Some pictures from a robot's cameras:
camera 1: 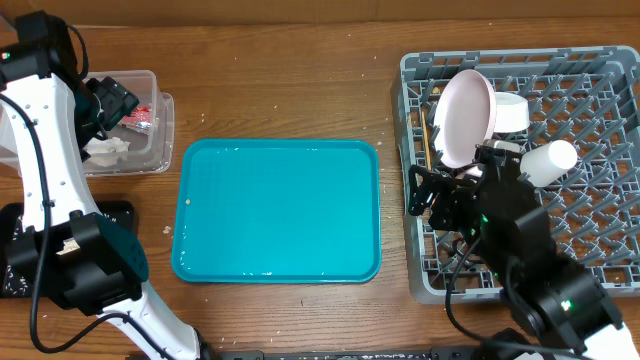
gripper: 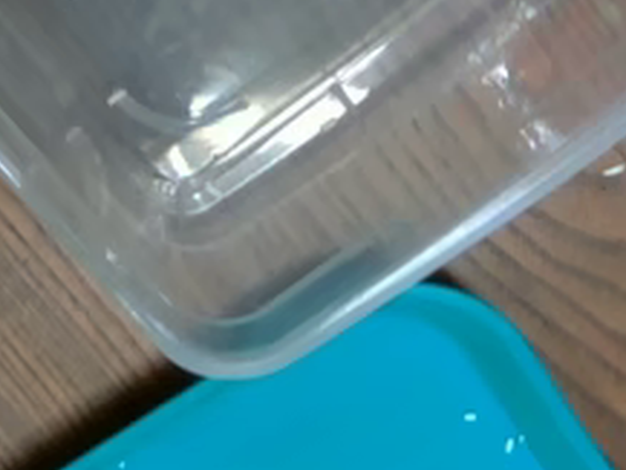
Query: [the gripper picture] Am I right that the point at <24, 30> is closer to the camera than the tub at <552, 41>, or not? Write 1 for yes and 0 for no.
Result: 1
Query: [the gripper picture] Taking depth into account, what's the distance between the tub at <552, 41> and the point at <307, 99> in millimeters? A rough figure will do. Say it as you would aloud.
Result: Seventy-four millimetres.
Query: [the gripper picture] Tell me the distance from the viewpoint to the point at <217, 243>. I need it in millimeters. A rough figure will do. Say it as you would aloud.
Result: Two hundred eighty-three millimetres.
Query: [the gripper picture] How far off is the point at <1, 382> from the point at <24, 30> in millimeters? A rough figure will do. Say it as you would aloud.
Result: One hundred ten millimetres.
